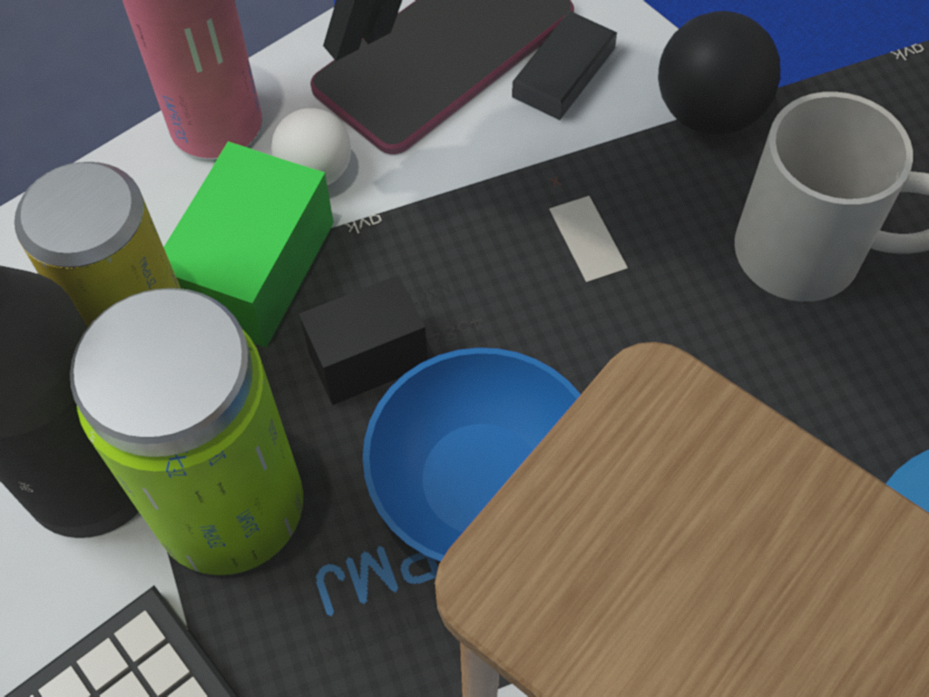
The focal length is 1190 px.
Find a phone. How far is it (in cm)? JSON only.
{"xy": [432, 64], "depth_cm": 69.0}
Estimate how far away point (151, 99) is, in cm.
106.0
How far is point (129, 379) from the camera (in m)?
0.435
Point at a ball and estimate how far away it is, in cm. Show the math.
Position in the image: (313, 142)
Endpoints: (281, 123), (349, 159)
Apparent span = √((349 − 281)² + (159 − 123)²) = 77 px
True span ≈ 4.0 cm
Distance from the camera = focal length × true span / apparent span = 1190 × 4.0 / 77 = 61.8 cm
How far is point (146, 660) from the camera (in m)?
0.516
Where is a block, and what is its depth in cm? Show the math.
Position in the image: (251, 236)
Endpoints: (189, 204), (308, 268)
Apparent span = √((308 − 189)² + (268 − 204)²) = 135 px
True span ≈ 6.9 cm
Distance from the camera = focal length × true span / apparent span = 1190 × 6.9 / 135 = 60.8 cm
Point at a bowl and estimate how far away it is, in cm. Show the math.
Position in the image: (456, 439)
Endpoints: (381, 514), (517, 353)
Apparent span = √((517 − 381)² + (514 − 353)²) = 211 px
True span ≈ 10.2 cm
Distance from the camera = focal length × true span / apparent span = 1190 × 10.2 / 211 = 57.5 cm
